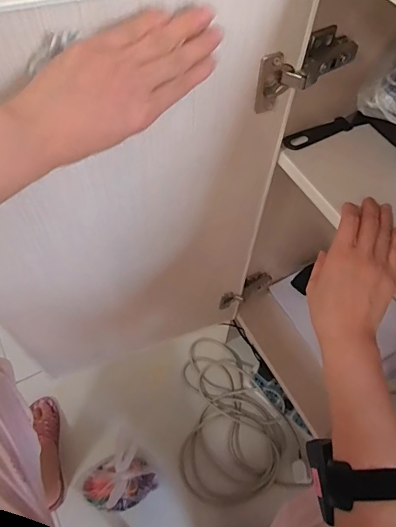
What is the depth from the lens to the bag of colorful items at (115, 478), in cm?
82.6
